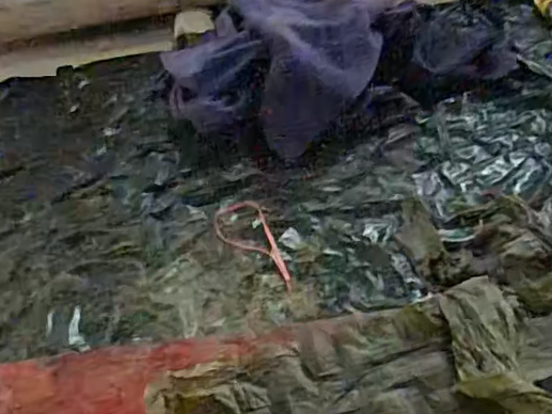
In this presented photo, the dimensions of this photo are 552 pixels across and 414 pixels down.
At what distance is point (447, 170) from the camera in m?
1.215

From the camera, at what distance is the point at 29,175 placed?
1372 mm

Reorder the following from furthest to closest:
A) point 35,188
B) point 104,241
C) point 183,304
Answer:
point 35,188
point 104,241
point 183,304

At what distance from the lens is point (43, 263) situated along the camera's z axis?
46.61 inches

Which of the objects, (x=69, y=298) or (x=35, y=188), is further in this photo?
(x=35, y=188)

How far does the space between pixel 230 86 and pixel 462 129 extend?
0.507m

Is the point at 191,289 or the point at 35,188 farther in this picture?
the point at 35,188

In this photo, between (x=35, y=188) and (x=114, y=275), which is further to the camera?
(x=35, y=188)

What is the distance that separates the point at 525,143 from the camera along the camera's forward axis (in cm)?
123.6

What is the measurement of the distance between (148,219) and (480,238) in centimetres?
61.8

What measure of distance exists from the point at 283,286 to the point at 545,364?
1.994 feet

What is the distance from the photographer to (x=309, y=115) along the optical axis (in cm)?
128.7

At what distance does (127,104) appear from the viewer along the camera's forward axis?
1475mm

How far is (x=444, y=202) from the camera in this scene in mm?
1159

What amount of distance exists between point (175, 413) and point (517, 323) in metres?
0.298

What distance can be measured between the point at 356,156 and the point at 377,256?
0.797ft

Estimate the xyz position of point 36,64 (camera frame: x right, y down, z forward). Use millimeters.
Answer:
(-685, -408, 1787)

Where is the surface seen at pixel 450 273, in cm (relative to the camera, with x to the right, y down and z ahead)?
(28.6, 11.0, 101.5)

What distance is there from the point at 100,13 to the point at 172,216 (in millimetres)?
832

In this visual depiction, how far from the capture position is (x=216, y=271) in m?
1.118

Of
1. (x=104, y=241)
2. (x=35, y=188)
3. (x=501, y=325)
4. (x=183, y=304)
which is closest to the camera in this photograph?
(x=501, y=325)

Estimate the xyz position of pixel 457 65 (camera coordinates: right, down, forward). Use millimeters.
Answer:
(398, -310, 1355)

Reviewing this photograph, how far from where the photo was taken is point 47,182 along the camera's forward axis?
134.5 centimetres
